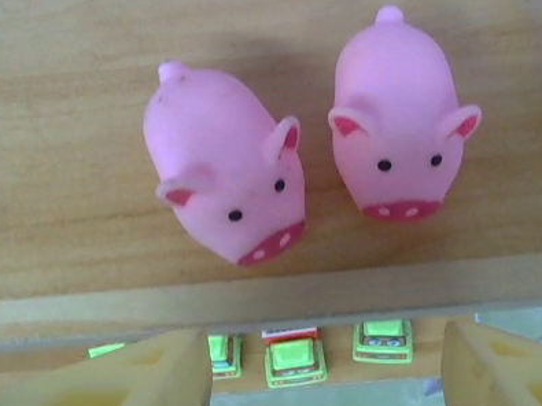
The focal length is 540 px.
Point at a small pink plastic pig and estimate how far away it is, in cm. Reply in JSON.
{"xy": [399, 122], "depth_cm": 11.3}
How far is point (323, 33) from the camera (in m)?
0.160
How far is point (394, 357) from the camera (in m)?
0.264
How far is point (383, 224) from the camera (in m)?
0.131
